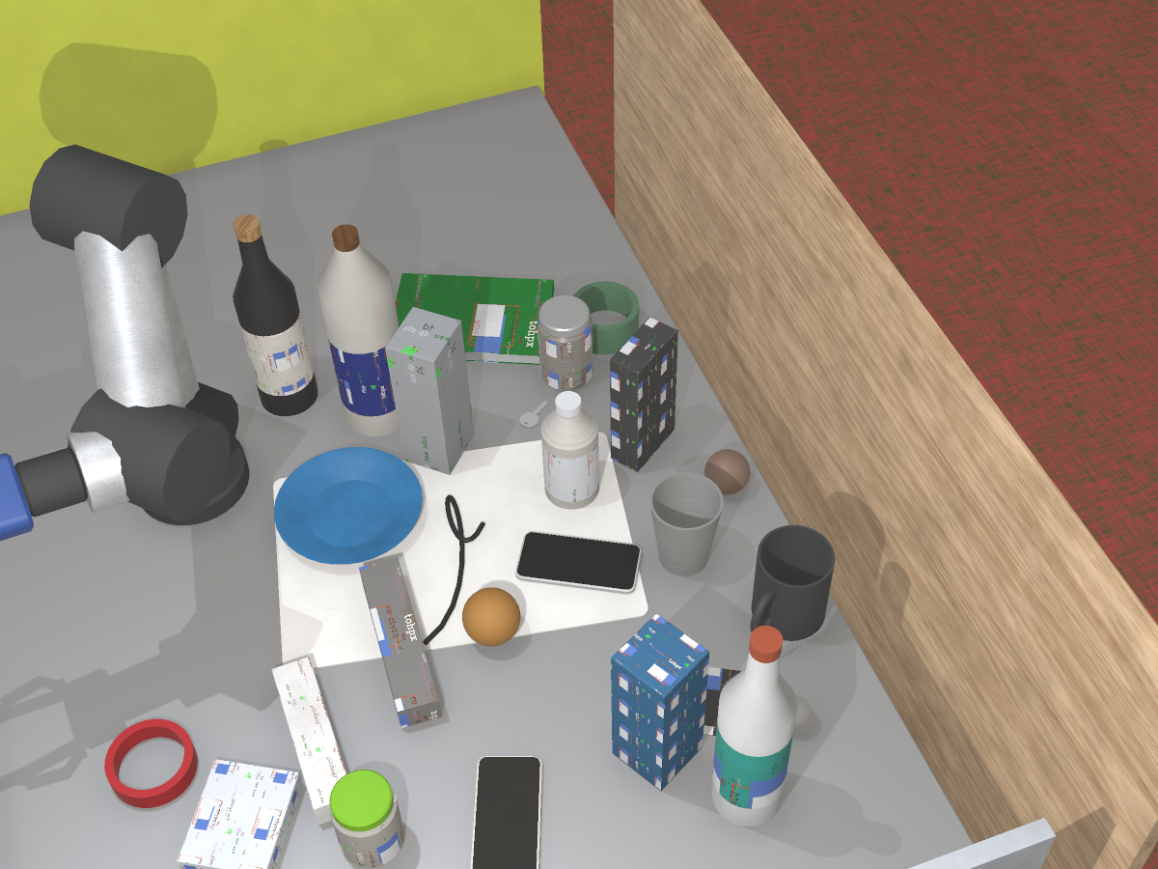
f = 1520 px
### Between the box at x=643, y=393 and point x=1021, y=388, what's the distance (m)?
1.4

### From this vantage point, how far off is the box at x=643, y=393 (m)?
1.8

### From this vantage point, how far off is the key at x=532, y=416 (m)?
2.0

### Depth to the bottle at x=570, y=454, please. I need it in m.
1.8

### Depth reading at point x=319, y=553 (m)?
1.8

